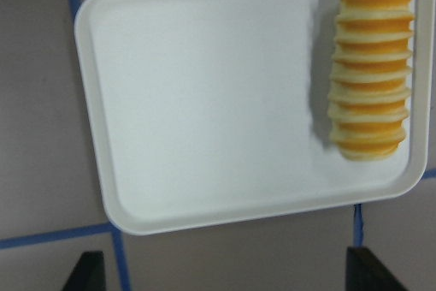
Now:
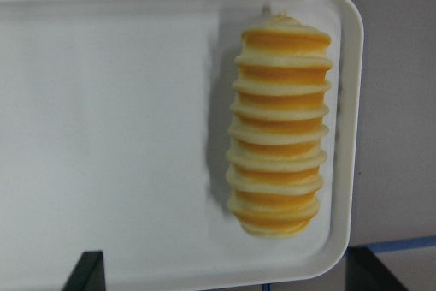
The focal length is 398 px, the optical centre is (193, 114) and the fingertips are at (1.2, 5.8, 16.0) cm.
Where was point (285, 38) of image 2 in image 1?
out of view
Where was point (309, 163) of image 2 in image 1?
[399, 96]
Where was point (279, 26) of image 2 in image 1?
out of view
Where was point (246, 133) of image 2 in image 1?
[349, 76]
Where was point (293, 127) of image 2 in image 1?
[387, 67]
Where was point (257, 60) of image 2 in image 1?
[358, 16]
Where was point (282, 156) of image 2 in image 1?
[379, 91]
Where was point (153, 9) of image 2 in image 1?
out of view
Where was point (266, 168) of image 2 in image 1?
[367, 101]
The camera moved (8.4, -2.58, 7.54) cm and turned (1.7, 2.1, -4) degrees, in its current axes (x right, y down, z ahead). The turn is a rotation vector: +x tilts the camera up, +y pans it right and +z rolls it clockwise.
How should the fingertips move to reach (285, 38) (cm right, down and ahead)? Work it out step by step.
Match in image 1: out of view, so can't triangulate
Depth by eye ≈ 24.2 cm
Right of the camera = (x - centre x) · depth / focal length = (285 - 193) · 24.2 / 398 = 5.6 cm
Down from the camera = (y - centre y) · depth / focal length = (38 - 114) · 24.2 / 398 = -4.6 cm
Offset = (right, down, depth) - fingertips = (5.6, -4.6, 24.2) - (1.2, 5.8, 16.0) = (4.4, -10.4, 8.2) cm
If I closed now, would that point be between the fingertips? no
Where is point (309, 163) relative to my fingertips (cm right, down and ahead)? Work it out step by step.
Match in image 1: (399, 96)
Lens distortion: small
Without the rotation = (399, 96) rotated by (-1.7, -2.1, 4) degrees = (381, 122)
Disparity in x = 381 - 309 = 72 px
Pixels from centre = 381 - 193 = 188 px
Depth = (focal length · move right - pixels from centre · move ahead) / disparity = (398 · 8.4 - 188 · 7.54) / 72 = (3343.2 - 1417.52) / 72 = 1925.68 / 72 = 26.7 cm
Right of the camera = (x - centre x) · depth / focal length = (309 - 193) · 26.7 / 398 = 7.8 cm
Down from the camera = (y - centre y) · depth / focal length = (163 - 114) · 26.7 / 398 = 3.3 cm
Offset = (right, down, depth) - fingertips = (7.8, 3.3, 26.7) - (1.2, 5.8, 16.0) = (6.6, -2.5, 10.7) cm
If I closed now, would that point be between the fingertips? no
